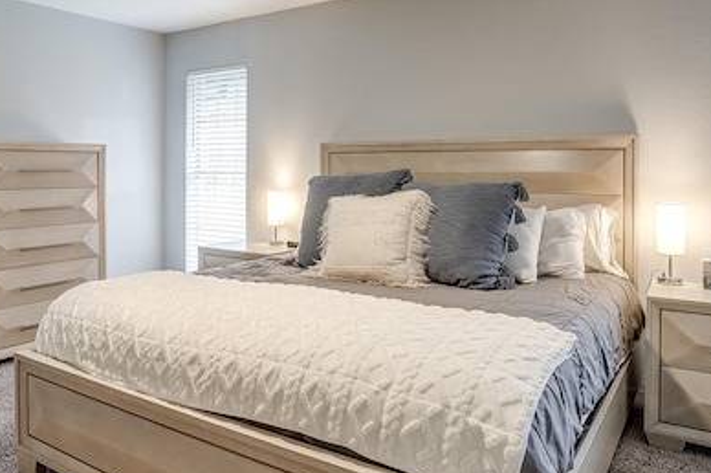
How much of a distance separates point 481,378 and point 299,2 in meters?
3.33

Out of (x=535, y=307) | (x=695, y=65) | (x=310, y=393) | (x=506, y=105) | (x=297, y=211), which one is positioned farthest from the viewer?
(x=297, y=211)

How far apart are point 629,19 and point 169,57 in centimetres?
359

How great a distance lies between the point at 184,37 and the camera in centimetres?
474

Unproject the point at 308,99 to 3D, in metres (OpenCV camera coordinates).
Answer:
(-0.34, -0.99, 4.12)

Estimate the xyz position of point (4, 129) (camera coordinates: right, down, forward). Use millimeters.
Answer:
(-2424, -742, 3844)

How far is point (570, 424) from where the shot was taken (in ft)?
5.31

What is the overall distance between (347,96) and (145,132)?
76.2 inches

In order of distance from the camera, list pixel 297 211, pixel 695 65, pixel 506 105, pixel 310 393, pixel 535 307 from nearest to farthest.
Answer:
pixel 310 393, pixel 535 307, pixel 695 65, pixel 506 105, pixel 297 211

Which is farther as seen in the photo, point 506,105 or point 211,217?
point 211,217

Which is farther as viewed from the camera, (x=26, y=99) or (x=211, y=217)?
(x=211, y=217)

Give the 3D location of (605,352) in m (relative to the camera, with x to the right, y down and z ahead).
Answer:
(0.88, 0.40, 2.16)

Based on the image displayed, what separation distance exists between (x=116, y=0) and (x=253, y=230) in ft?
6.35

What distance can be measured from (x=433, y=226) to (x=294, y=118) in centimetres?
190

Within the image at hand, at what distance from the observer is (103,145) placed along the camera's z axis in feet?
13.0

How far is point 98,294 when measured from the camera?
214cm

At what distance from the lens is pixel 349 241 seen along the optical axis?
2679 mm

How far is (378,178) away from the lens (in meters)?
3.14

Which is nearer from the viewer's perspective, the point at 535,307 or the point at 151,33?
the point at 535,307

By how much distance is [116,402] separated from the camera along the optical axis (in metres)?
1.94

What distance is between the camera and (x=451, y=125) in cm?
358

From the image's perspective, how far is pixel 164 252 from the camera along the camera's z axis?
512 centimetres

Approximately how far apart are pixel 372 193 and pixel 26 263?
2.27 m
